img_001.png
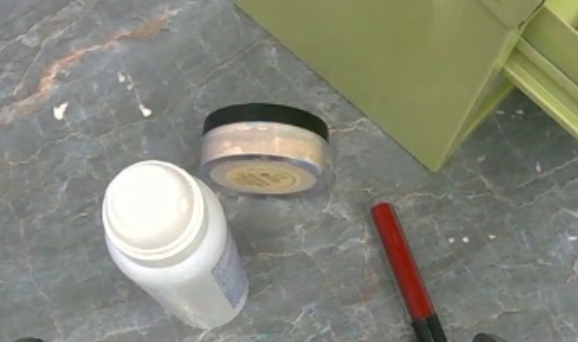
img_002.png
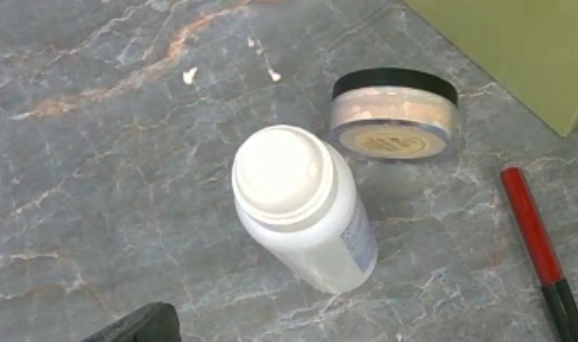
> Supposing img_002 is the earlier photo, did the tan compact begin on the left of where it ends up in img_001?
no
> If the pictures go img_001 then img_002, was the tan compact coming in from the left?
yes
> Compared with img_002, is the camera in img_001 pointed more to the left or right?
right
